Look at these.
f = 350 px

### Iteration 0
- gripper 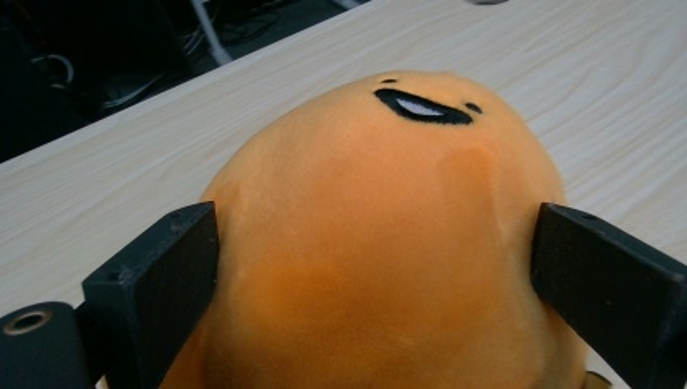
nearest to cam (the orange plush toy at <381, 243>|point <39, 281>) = The orange plush toy at <381, 243>
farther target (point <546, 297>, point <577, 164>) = Point <577, 164>
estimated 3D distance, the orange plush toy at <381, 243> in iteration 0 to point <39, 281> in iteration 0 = 9 inches
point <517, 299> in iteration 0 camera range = 4 inches

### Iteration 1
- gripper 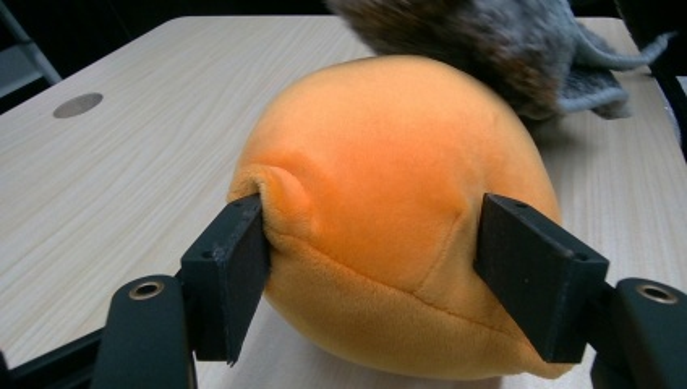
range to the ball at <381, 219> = 3 inches
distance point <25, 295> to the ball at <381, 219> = 9 inches
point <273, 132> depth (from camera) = 4 inches
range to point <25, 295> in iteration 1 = 8 inches
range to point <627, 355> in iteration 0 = 3 inches
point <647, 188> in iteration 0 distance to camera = 7 inches
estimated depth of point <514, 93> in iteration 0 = 10 inches
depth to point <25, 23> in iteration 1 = 58 inches
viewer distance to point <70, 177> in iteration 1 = 11 inches
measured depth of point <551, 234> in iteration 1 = 3 inches
